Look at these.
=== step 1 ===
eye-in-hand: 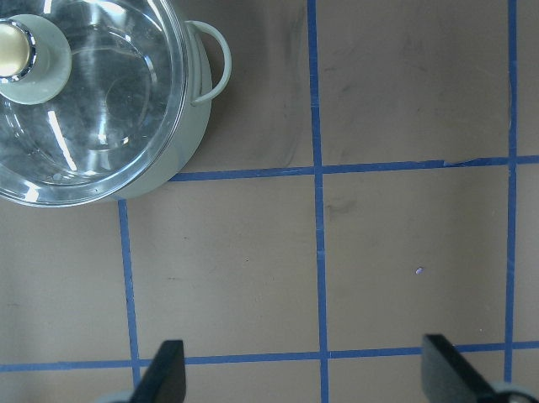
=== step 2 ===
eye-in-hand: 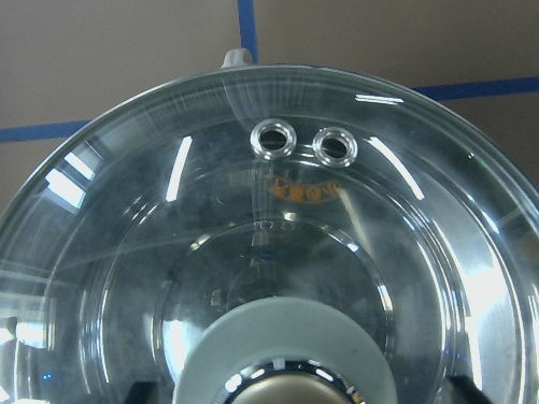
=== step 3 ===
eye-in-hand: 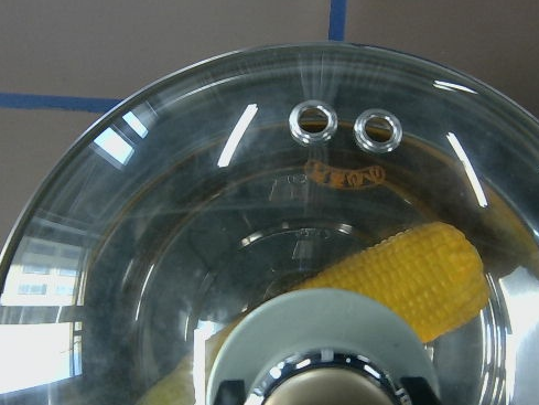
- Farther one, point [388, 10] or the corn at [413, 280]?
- My answer is point [388, 10].
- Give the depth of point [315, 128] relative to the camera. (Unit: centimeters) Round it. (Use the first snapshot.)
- Looks like 47 centimetres.
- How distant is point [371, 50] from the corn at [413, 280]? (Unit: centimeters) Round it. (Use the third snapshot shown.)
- The distance is about 10 centimetres.
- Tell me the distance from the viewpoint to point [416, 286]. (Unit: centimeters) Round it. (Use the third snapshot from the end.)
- Estimated at 49 centimetres.
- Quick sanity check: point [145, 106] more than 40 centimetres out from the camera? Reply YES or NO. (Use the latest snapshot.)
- NO
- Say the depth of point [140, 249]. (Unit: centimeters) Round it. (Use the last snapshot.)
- About 21 centimetres.
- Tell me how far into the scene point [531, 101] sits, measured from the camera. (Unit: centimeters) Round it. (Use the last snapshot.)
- I'd estimate 32 centimetres.
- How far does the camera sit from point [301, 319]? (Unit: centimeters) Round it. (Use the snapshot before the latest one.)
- Around 15 centimetres.
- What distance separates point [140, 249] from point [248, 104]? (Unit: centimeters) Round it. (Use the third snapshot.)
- ~8 centimetres
